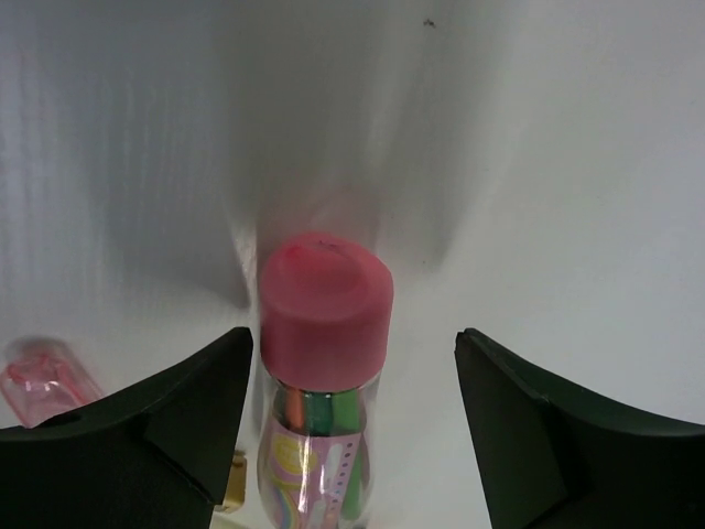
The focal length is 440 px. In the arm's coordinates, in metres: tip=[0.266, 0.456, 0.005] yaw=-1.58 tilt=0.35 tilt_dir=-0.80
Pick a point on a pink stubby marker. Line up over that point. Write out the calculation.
Pink stubby marker: at (45, 382)
Spot straight below the gripper: (352, 332)
Gap right in the image ≈ -0.105 m
Gap up in the image ≈ -0.014 m
Image right, in the arm's axes = (cos(yaw), sin(yaw)) = (cos(-1.58), sin(-1.58)) = (-0.009, -1.000)
Image up, in the arm's axes = (-sin(yaw), cos(yaw)) = (1.000, -0.009)
Move = gap right × image right + gap up × image up = -0.105 × (-0.009, -1.000) + (-0.014) × (1.000, -0.009) = (-0.013, 0.105) m
Target = tip + move = (0.266, 0.456) + (-0.013, 0.105) = (0.253, 0.561) m
Distance to move = √((-0.013)² + 0.105²) = 0.106 m
Lined up before moving (within 0.02 m)? 0.106 ≥ 0.02, so no
